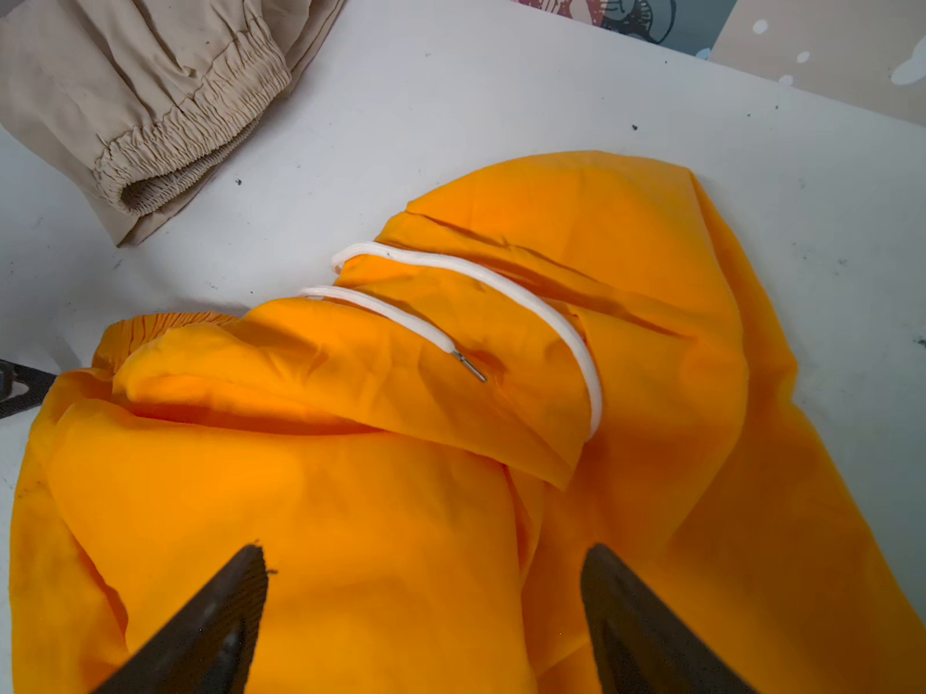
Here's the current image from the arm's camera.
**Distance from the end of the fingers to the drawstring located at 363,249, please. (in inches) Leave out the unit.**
7.2

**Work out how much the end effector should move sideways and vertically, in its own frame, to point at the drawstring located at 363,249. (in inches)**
left 1.4 and up 1.0

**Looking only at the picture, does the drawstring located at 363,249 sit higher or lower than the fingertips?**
higher

